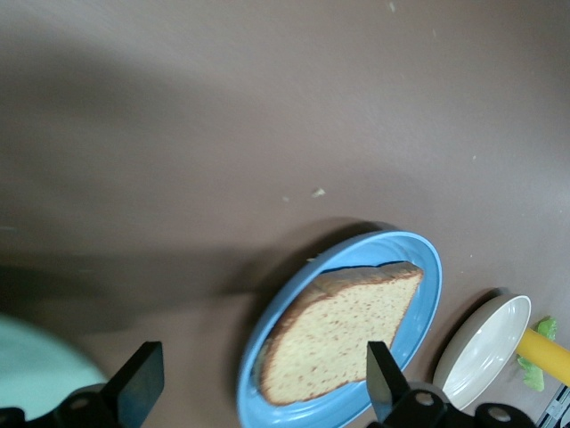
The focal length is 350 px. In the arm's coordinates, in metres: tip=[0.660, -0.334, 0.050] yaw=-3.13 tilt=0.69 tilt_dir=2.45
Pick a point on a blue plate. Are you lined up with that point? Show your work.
Blue plate: at (331, 410)
Going straight down, the gripper lands at: (219, 284)
Error right in the image ≈ 0.078 m
Error up in the image ≈ -0.170 m
Image right, in the arm's axes = (cos(yaw), sin(yaw)) = (cos(-3.13), sin(-3.13)) = (-1.000, -0.012)
Image up, in the arm's axes = (-sin(yaw), cos(yaw)) = (0.012, -1.000)
Move = error right · image right + error up · image up = 0.078 · (-1.000, -0.012) + (-0.170) · (0.012, -1.000) = (-0.080, 0.169) m
Goal = tip + move = (0.660, -0.334) + (-0.080, 0.169) = (0.580, -0.165) m
Length of the move = √((-0.080)² + 0.169²) = 0.187 m
Lined up (within 0.02 m)? 0.187 ≥ 0.02, so no
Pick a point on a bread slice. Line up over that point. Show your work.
Bread slice: at (313, 352)
Going straight down, the gripper lands at: (219, 284)
Error right in the image ≈ 0.053 m
Error up in the image ≈ -0.072 m
Image right, in the arm's axes = (cos(yaw), sin(yaw)) = (cos(-3.13), sin(-3.13)) = (-1.000, -0.012)
Image up, in the arm's axes = (-sin(yaw), cos(yaw)) = (0.012, -1.000)
Move = error right · image right + error up · image up = 0.053 · (-1.000, -0.012) + (-0.072) · (0.012, -1.000) = (-0.054, 0.071) m
Goal = tip + move = (0.660, -0.334) + (-0.054, 0.071) = (0.606, -0.263) m
Length of the move = √((-0.054)² + 0.071²) = 0.089 m
Lined up to begin with (within 0.02 m)? 0.089 ≥ 0.02, so no
